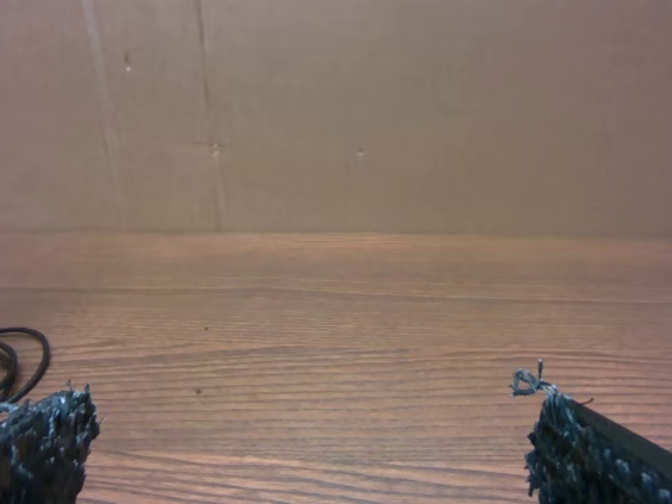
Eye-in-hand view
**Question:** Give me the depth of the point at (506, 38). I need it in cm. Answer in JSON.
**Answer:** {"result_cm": 52.8}

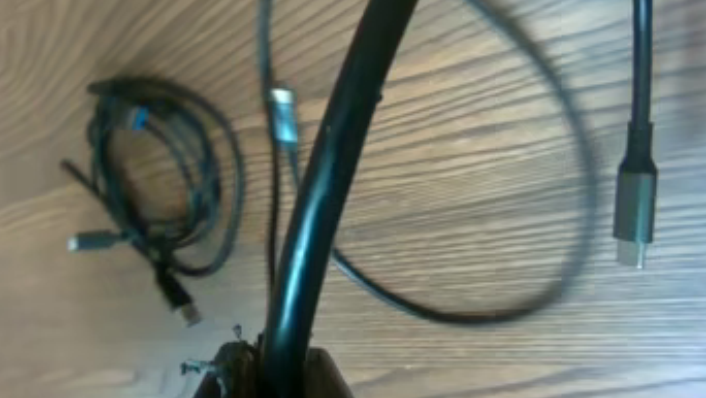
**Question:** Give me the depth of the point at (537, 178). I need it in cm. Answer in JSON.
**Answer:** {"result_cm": 30.2}

